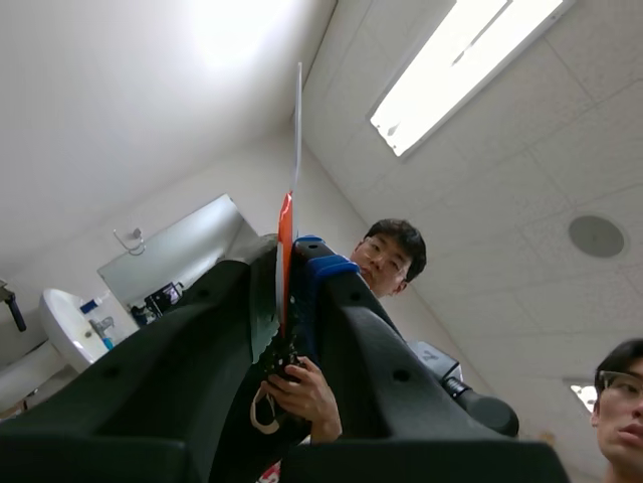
* **the point at column 279, row 114 depth (from camera):** 2.46 m
* **range the point at column 279, row 114 to the point at column 486, row 129:** 1.33 m
* **the point at column 311, row 199 depth:** 2.71 m
